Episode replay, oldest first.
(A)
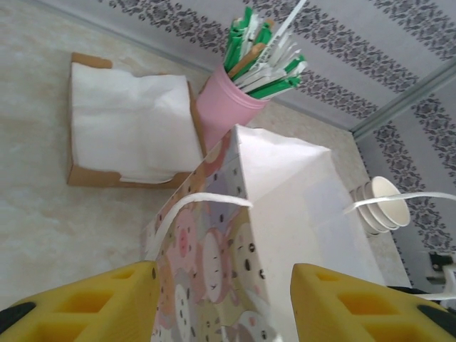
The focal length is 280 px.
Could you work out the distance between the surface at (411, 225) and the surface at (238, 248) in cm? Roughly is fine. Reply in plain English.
Just about 81cm.
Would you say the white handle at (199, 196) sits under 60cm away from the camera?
Yep.
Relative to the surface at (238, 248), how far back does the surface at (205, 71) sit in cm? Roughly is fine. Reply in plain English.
Close to 52cm.
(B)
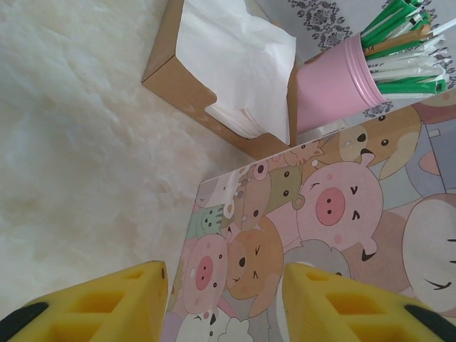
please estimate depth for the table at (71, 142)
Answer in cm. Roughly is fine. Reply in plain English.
Estimated at 23cm.
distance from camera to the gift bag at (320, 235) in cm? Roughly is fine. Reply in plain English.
The depth is 18cm.
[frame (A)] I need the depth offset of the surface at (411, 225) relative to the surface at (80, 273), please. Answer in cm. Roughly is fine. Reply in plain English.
By about 45cm.
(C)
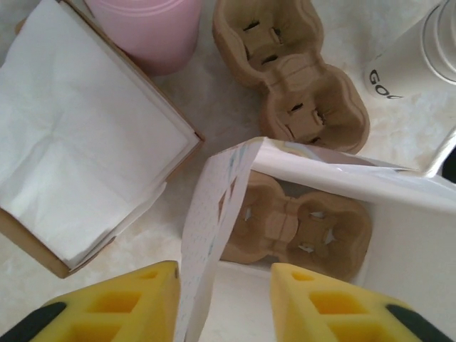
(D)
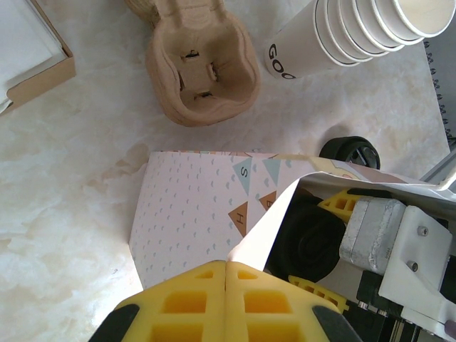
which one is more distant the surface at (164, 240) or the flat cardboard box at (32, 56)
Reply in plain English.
The flat cardboard box at (32, 56).
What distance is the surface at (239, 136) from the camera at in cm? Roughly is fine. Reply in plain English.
37cm or so.
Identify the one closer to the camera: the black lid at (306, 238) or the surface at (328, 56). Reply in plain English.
The black lid at (306, 238) is nearer.
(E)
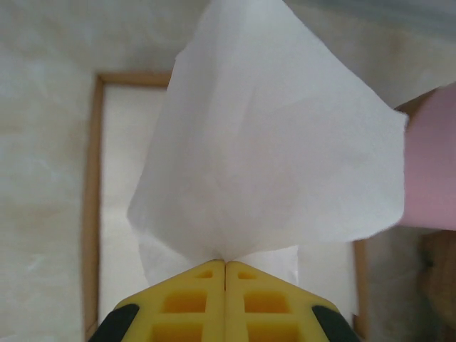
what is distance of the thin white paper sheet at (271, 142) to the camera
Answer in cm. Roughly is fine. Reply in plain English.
Its depth is about 11cm.
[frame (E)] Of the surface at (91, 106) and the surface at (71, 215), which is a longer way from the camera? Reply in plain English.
The surface at (71, 215) lies farther out.
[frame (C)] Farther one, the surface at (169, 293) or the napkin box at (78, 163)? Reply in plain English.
The napkin box at (78, 163), I'd say.
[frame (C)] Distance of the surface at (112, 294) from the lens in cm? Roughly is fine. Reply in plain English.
About 7cm from the camera.
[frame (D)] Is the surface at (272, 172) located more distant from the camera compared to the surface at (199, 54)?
Nope.
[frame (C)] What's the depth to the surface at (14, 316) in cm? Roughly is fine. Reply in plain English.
I'd say 33cm.
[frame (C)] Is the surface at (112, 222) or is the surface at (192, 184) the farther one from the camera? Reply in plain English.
The surface at (192, 184) lies farther out.
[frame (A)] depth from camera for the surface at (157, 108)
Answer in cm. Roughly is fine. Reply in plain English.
Looks like 47cm.
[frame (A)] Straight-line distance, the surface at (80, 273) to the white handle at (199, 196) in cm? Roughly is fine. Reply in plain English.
Estimated: 23cm.
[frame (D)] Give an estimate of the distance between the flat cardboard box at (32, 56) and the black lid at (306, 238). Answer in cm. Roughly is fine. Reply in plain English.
Just about 28cm.
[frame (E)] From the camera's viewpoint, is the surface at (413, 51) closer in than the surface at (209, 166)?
Nope.
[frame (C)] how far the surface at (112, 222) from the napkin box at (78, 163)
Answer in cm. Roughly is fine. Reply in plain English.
Estimated: 7cm.
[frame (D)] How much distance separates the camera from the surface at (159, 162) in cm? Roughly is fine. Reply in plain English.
Its depth is about 26cm.
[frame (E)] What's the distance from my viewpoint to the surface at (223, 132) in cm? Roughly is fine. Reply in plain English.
I'd say 11cm.
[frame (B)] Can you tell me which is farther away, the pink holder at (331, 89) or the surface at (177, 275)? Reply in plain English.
The pink holder at (331, 89) sits farther back.
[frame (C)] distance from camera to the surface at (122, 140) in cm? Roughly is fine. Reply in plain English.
Estimated at 29cm.
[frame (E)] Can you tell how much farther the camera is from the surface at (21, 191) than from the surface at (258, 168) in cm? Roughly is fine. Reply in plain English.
13cm more distance.
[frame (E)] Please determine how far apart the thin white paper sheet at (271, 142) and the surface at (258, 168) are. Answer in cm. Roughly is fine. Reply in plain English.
1cm
